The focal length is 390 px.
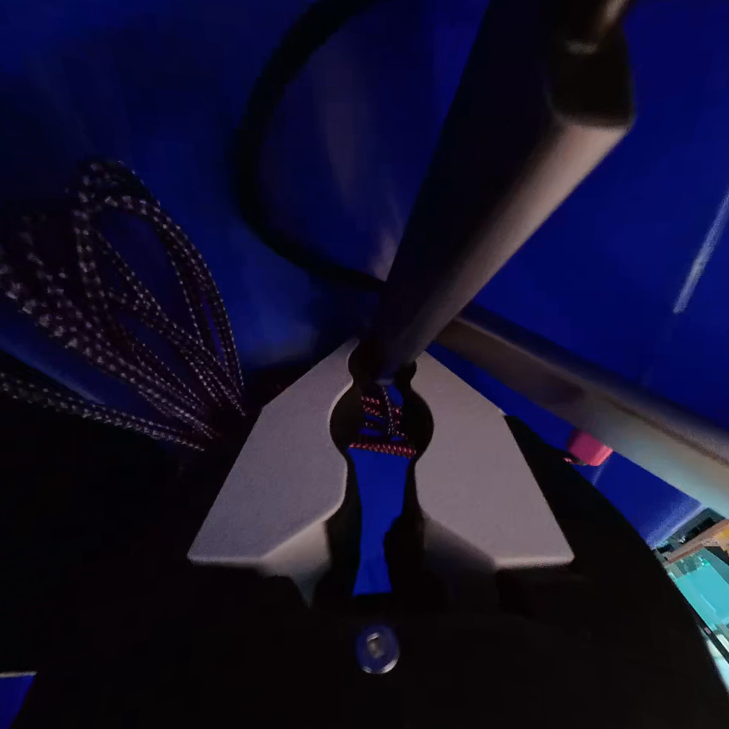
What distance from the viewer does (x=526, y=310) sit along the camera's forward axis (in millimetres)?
105

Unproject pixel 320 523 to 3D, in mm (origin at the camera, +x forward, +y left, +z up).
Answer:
(68, 8, -28)

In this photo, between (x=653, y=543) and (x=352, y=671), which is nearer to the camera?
(x=352, y=671)

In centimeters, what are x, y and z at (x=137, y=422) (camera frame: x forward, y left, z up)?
(10.6, 6.0, -1.6)

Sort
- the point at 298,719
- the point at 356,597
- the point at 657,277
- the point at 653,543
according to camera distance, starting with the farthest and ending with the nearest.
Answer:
1. the point at 356,597
2. the point at 653,543
3. the point at 657,277
4. the point at 298,719

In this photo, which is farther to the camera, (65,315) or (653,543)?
(653,543)

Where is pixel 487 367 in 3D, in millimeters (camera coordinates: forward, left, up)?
(105, -34, -1)

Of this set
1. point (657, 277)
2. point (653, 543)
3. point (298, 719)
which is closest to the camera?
point (298, 719)

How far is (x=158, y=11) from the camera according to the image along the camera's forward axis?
79 mm

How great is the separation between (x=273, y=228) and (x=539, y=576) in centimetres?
10.4

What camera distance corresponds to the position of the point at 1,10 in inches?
2.88

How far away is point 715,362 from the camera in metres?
0.066

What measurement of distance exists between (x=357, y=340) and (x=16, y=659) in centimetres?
10.3

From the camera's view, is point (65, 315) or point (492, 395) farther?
point (492, 395)

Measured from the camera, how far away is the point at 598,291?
0.264 ft

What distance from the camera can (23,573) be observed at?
85mm

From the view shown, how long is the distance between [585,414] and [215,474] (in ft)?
0.269

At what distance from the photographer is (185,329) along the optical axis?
111mm

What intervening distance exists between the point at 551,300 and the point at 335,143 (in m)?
0.070

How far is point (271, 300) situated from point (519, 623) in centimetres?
11.1

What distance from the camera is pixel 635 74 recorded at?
5.8 centimetres

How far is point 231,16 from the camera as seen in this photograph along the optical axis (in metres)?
0.083

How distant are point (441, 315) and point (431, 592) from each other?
3.19 inches
